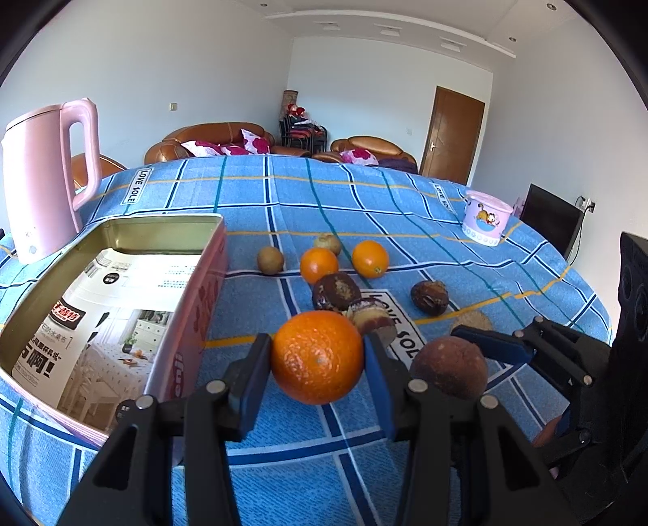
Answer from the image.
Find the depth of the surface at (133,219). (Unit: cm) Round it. ~20 cm.
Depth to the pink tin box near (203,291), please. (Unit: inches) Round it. ~6 in.
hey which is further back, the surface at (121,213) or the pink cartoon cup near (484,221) The pink cartoon cup near (484,221).
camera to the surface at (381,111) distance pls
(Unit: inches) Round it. ~131 in.
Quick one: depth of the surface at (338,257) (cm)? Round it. ~27 cm.
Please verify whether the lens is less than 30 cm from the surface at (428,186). No.
